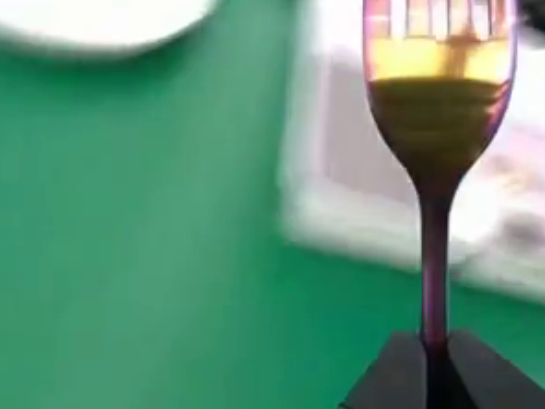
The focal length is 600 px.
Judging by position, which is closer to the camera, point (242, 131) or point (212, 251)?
point (212, 251)

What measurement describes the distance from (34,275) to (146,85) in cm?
16.5

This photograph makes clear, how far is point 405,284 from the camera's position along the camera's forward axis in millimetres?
367

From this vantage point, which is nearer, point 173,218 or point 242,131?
point 173,218

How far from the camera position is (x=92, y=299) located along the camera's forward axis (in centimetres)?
30.5

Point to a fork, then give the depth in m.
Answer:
(435,122), 0.090 m

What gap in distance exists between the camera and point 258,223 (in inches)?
14.50

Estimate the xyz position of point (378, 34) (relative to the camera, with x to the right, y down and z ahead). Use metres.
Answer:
(0.016, -0.026, 0.091)

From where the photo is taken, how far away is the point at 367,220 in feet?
1.199

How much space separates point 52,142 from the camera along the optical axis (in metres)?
0.366

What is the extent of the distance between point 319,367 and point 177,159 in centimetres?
15.7

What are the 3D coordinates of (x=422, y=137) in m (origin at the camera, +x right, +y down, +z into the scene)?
(0.023, -0.010, 0.091)

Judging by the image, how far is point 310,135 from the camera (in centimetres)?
43.3

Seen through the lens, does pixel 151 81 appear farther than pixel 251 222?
Yes

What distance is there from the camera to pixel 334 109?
460mm

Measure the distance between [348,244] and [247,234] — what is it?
0.211 feet

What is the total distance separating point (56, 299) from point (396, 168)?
0.247 meters

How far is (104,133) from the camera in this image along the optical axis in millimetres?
382
